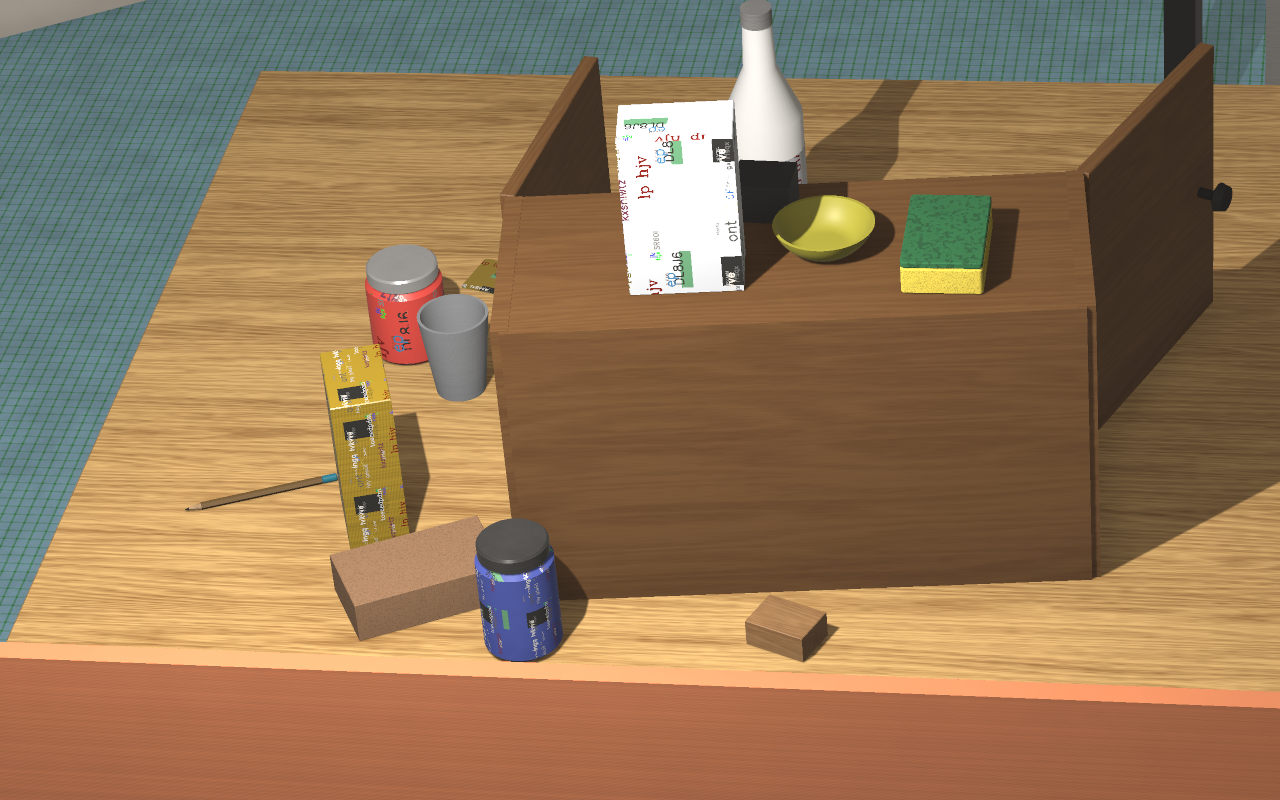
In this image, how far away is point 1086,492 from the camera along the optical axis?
356.4cm

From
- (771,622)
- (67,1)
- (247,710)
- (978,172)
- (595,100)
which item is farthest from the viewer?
(67,1)

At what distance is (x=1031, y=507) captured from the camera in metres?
3.575

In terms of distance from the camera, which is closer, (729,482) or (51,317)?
(729,482)

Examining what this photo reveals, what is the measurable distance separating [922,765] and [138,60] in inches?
128.31

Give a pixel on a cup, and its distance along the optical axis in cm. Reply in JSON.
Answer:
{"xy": [456, 344], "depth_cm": 386.9}

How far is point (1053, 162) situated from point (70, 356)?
1.874m

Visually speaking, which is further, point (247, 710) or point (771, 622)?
point (771, 622)

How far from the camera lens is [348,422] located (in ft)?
11.962

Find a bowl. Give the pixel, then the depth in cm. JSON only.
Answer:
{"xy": [823, 227], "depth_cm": 357.8}

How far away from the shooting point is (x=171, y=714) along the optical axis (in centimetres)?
335.5

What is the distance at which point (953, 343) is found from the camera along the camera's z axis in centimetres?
347.9

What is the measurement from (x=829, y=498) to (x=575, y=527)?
22.4cm

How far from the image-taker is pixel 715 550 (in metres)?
3.615

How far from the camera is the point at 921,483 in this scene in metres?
3.564

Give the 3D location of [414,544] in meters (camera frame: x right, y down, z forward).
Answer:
(-0.200, 0.128, 3.670)

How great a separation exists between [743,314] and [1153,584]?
17.54 inches

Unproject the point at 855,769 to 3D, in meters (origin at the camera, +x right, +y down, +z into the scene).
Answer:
(0.171, 0.293, 3.274)

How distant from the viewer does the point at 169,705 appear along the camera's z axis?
334.9 centimetres
